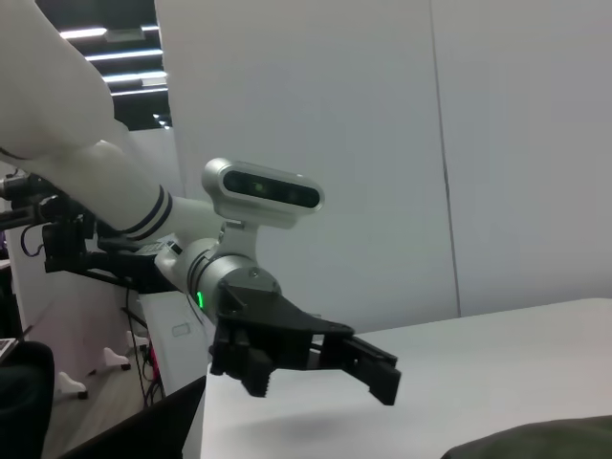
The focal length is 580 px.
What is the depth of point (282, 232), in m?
0.85
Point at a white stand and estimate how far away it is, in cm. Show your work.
Pixel: (111, 359)
Endpoints: (104, 355), (129, 368)
Span in the image = √((129 - 104)² + (368 - 355)²) = 28 px
Real span ≈ 17.1 cm
Distance from the camera = focal length · real span / span in the image = 580 · 17.1 / 28 = 354.2 cm
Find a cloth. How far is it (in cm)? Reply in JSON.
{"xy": [29, 368], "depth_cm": 162.3}
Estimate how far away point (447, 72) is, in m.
0.87
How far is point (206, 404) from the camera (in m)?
0.61
